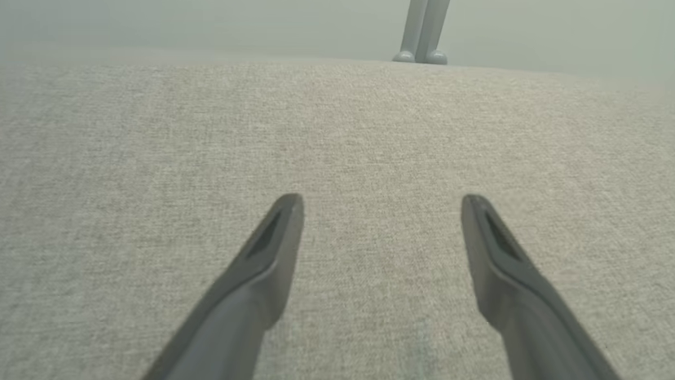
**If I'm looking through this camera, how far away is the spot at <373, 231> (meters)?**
0.159 meters from the camera.

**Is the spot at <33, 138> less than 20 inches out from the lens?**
yes

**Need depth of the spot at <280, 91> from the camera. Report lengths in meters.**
It's roughly 0.233 meters from the lens.

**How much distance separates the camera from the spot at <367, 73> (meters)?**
About 0.264 meters from the camera.

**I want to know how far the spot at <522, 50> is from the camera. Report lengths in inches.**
The spot at <522, 50> sits about 27.5 inches away.

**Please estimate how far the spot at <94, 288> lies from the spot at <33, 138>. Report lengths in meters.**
It's about 0.093 meters.

